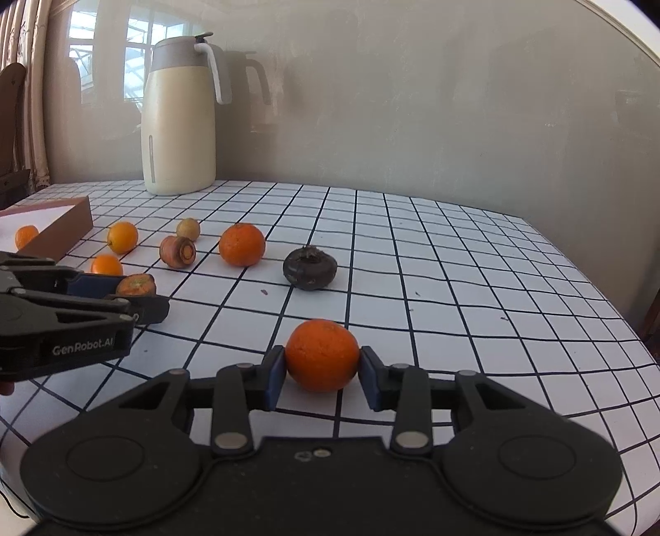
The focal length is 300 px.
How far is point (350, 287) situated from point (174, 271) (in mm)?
163

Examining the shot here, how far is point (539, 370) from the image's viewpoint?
0.180 meters

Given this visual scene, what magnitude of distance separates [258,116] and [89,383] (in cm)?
52.0

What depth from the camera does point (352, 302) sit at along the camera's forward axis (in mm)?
244

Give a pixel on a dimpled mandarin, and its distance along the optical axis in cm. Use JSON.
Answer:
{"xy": [322, 353], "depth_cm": 13.1}

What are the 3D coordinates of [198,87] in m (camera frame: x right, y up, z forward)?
(-0.195, 0.305, 0.391)

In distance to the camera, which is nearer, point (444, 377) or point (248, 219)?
point (444, 377)

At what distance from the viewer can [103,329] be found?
108 millimetres

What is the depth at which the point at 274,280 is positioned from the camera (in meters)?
0.264

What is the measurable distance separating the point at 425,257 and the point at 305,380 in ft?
0.778

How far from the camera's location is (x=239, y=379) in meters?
0.087

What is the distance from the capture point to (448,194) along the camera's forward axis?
0.537 meters

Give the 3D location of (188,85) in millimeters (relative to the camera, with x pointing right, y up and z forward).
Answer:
(-208, 303, 379)

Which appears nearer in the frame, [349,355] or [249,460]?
[249,460]

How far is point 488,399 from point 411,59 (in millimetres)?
556

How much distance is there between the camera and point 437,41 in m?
0.394

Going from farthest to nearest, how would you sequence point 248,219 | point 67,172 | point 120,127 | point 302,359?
point 67,172 → point 120,127 → point 248,219 → point 302,359

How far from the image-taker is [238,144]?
1.775 ft
